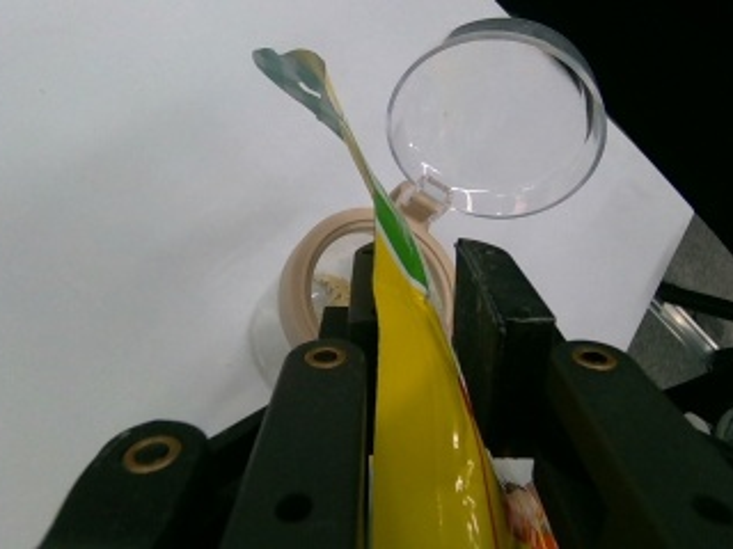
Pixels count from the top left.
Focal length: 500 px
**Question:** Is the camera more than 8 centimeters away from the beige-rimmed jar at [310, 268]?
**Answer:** yes

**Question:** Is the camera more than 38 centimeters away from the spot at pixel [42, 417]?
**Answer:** no

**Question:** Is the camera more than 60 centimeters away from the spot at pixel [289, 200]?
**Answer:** no

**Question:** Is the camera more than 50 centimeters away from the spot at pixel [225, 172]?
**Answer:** no

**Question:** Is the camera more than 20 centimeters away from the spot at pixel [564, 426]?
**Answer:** no

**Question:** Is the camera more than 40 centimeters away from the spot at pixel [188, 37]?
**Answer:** no

